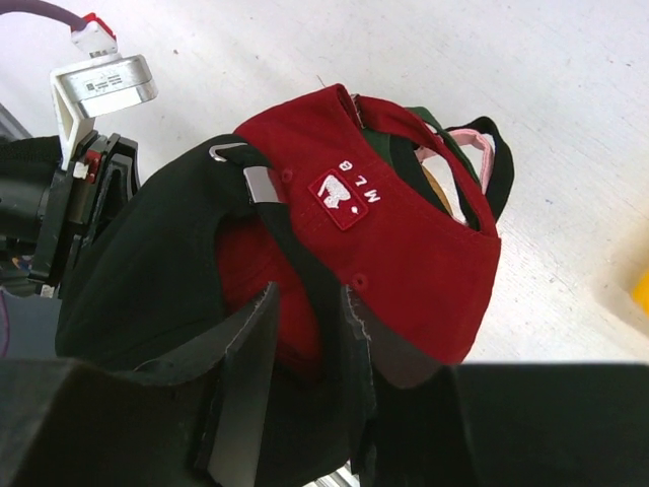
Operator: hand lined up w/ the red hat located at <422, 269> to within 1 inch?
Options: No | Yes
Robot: No
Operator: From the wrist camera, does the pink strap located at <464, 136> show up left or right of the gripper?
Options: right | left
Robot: right
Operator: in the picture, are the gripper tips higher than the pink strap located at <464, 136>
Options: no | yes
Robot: no
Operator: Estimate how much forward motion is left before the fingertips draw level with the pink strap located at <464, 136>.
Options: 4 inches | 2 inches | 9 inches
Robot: 4 inches
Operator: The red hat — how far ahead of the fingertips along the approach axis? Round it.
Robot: 1 inch
